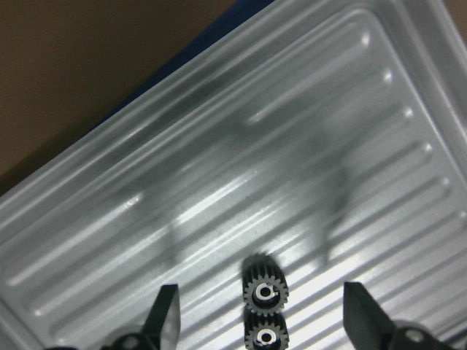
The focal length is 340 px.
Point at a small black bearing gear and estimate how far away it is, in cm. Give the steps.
Pixel: (265, 284)
Endpoints: (265, 255), (265, 315)
Apparent size = 315 - 255 = 60 px
Actual size: about 2.7 cm
Distance = focal length * actual size / apparent size = 340 * 2.7 / 60 = 15.3 cm
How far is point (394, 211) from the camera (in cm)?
16.2
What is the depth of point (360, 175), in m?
0.16
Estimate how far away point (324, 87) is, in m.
0.15
